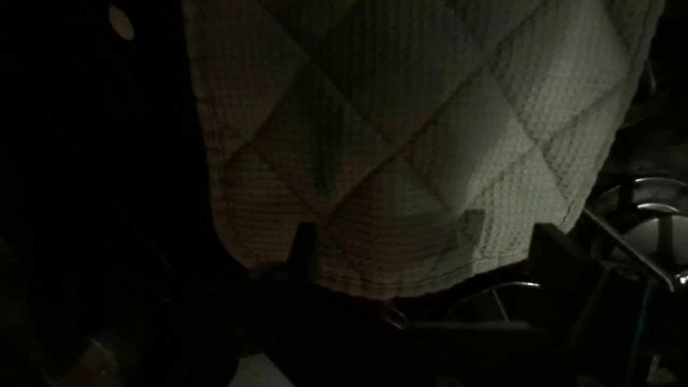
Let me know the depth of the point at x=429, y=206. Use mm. Around 168 millimeters.
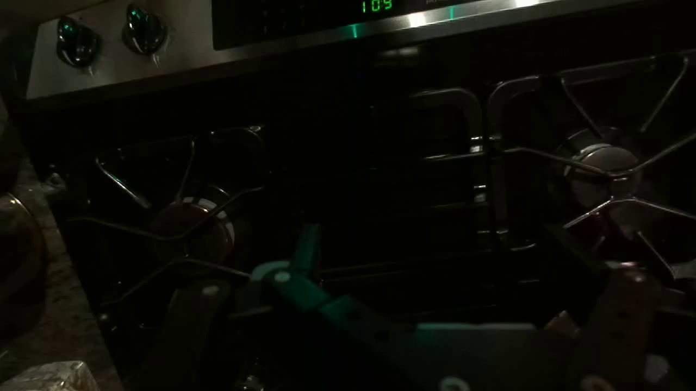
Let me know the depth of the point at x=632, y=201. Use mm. Around 374 millimeters.
